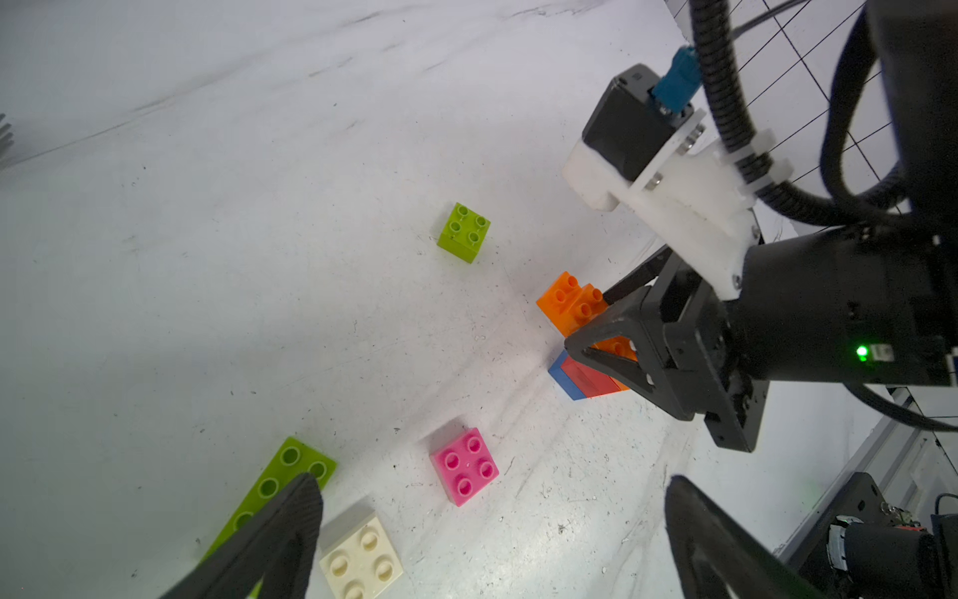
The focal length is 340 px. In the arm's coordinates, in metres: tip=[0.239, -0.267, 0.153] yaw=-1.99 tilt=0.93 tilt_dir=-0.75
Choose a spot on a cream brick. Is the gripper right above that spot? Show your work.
Cream brick: at (359, 558)
Spot straight below the gripper: (410, 467)
Gap right in the picture ≈ -0.026 m
Gap up in the picture ≈ -0.038 m
Picture right, in the arm's axes = (cos(yaw), sin(yaw)) = (cos(-1.99), sin(-1.99)) = (-0.407, -0.913)
Picture up, in the arm's axes = (-sin(yaw), cos(yaw)) = (0.913, -0.407)
Move = gap right · picture right + gap up · picture up = -0.026 · (-0.407, -0.913) + (-0.038) · (0.913, -0.407) = (-0.024, 0.039) m
New position = tip + move = (0.239, -0.267) + (-0.024, 0.039) = (0.215, -0.228) m
Distance to move = √((-0.024)² + 0.039²) = 0.046 m
Lined up (within 0.02 m)? 0.046 ≥ 0.02, so no
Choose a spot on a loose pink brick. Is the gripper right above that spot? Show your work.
Loose pink brick: at (464, 466)
Spot straight below the gripper: (410, 467)
Gap right in the picture ≈ 0.029 m
Gap up in the picture ≈ 0.001 m
Picture right, in the arm's axes = (cos(yaw), sin(yaw)) = (cos(-1.99), sin(-1.99)) = (-0.407, -0.913)
Picture up, in the arm's axes = (-sin(yaw), cos(yaw)) = (0.913, -0.407)
Move = gap right · picture right + gap up · picture up = 0.029 · (-0.407, -0.913) + 0.001 · (0.913, -0.407) = (-0.011, -0.027) m
New position = tip + move = (0.239, -0.267) + (-0.011, -0.027) = (0.228, -0.294) m
Distance to move = √((-0.011)² + (-0.027)²) = 0.029 m
Lined up (within 0.02 m)? 0.029 ≥ 0.02, so no
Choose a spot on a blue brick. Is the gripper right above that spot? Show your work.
Blue brick: at (560, 376)
Spot straight below the gripper: (410, 467)
Gap right in the picture ≈ 0.106 m
Gap up in the picture ≈ 0.058 m
Picture right, in the arm's axes = (cos(yaw), sin(yaw)) = (cos(-1.99), sin(-1.99)) = (-0.407, -0.913)
Picture up, in the arm's axes = (-sin(yaw), cos(yaw)) = (0.913, -0.407)
Move = gap right · picture right + gap up · picture up = 0.106 · (-0.407, -0.913) + 0.058 · (0.913, -0.407) = (0.010, -0.120) m
New position = tip + move = (0.239, -0.267) + (0.010, -0.120) = (0.249, -0.387) m
Distance to move = √(0.010² + (-0.120)²) = 0.120 m
Lined up (within 0.02 m)? 0.120 ≥ 0.02, so no
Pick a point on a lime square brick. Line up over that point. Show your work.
Lime square brick: at (462, 231)
Spot straight below the gripper: (410, 467)
Gap right in the picture ≈ 0.022 m
Gap up in the picture ≈ 0.155 m
Picture right, in the arm's axes = (cos(yaw), sin(yaw)) = (cos(-1.99), sin(-1.99)) = (-0.407, -0.913)
Picture up, in the arm's axes = (-sin(yaw), cos(yaw)) = (0.913, -0.407)
Move = gap right · picture right + gap up · picture up = 0.022 · (-0.407, -0.913) + 0.155 · (0.913, -0.407) = (0.133, -0.083) m
New position = tip + move = (0.239, -0.267) + (0.133, -0.083) = (0.372, -0.350) m
Distance to move = √(0.133² + (-0.083)²) = 0.157 m
Lined up already (within 0.02 m)? 0.157 ≥ 0.02, so no
